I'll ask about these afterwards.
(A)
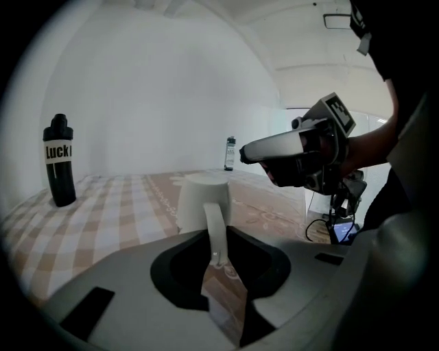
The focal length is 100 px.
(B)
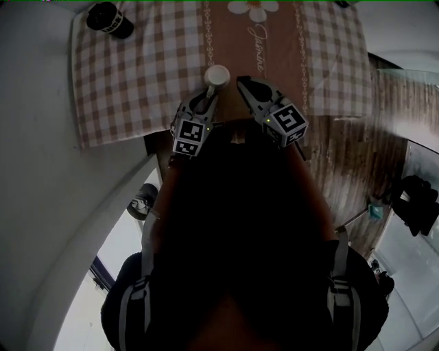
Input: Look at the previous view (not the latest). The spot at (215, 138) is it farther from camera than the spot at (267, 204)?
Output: yes
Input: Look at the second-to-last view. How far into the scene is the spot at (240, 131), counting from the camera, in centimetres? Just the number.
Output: 98.2
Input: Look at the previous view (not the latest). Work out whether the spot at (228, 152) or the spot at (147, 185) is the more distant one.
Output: spot at (228, 152)
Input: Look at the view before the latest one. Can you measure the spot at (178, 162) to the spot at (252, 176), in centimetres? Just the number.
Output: 47.5
